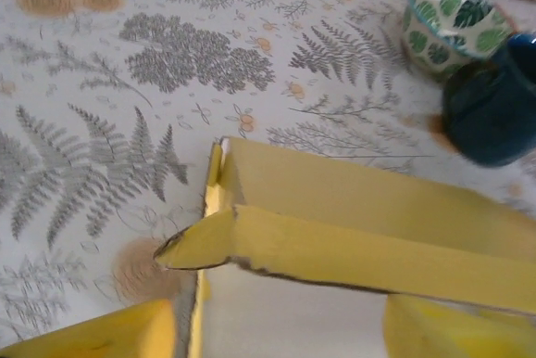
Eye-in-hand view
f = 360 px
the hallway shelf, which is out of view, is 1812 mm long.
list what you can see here yellow box, dark blue mug, leaf-patterned bowl or cup, patterned tablecloth, yellow gripper fingers
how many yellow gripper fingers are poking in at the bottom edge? two
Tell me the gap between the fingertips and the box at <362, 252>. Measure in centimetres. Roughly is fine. 3 cm.
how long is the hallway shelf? the hallway shelf is 1812 mm long.
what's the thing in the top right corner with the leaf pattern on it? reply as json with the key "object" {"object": "bowl or cup"}
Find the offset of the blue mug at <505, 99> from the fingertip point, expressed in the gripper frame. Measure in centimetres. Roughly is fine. Right: 18 cm, up: 1 cm and forward: 21 cm.
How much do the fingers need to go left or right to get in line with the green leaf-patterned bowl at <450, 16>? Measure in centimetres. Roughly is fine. Right: 20 cm.
